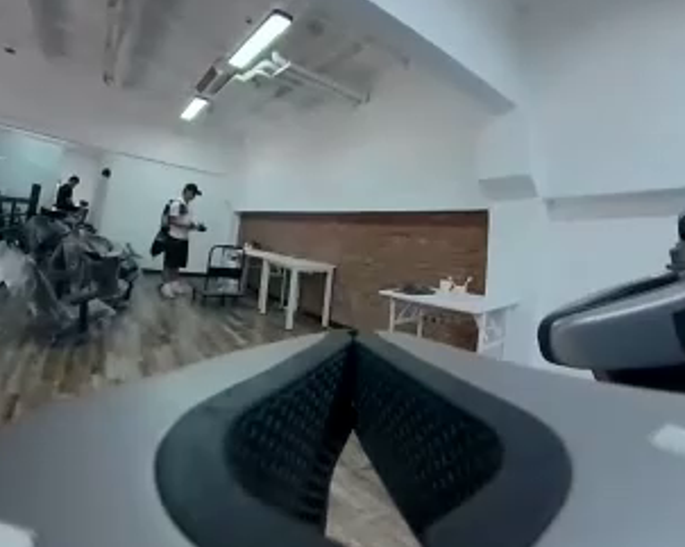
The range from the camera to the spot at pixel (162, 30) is 3.17 meters.
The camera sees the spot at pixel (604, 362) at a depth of 0.13 meters.
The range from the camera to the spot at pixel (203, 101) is 4.18 meters.
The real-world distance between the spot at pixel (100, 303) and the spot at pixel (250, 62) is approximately 2.68 meters.
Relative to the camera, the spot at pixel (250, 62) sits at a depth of 2.97 meters.
